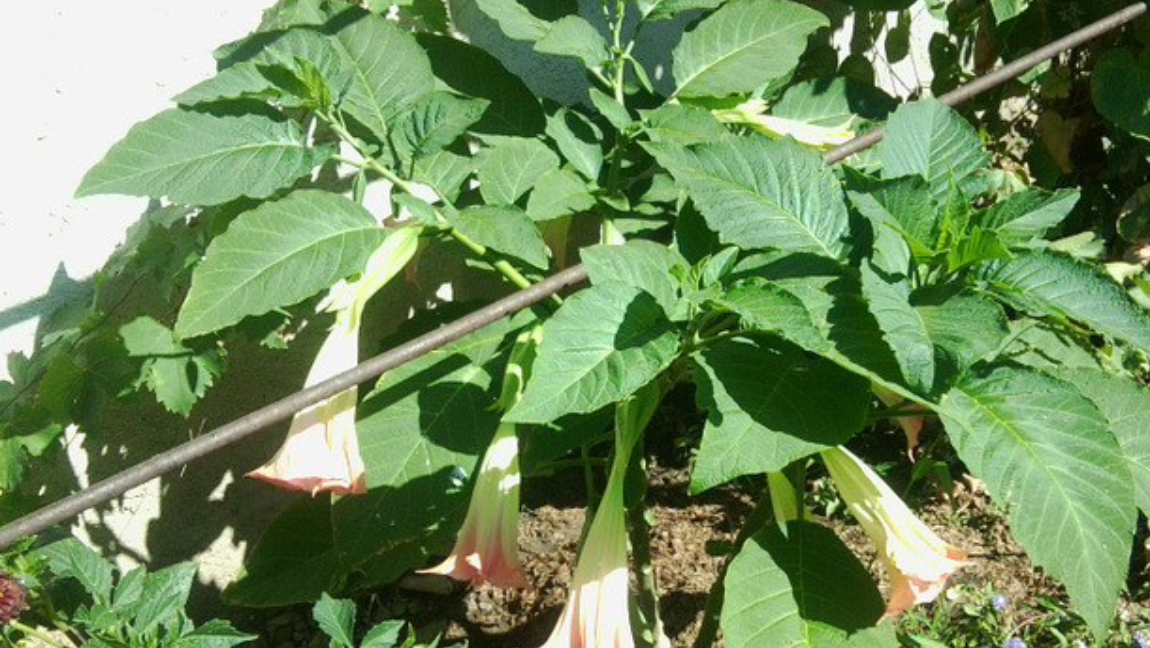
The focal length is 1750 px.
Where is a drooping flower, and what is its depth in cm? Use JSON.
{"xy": [597, 601], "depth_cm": 165.9}
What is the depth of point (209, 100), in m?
1.652
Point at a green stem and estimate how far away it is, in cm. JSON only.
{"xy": [710, 631], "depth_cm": 185.5}
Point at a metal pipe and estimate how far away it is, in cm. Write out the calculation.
Pixel: (998, 74)
Endpoints: (825, 161), (1145, 6)
Apparent size = √((1145 − 825)² + (161 − 6)²) = 356 px
Real size ≈ 36.8 cm
Depth = focal length × real size / apparent size = 1750 × 36.8 / 356 = 180.9 cm
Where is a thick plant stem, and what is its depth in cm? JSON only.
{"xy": [648, 569], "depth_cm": 193.2}
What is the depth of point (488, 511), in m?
1.694
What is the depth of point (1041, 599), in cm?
222.0
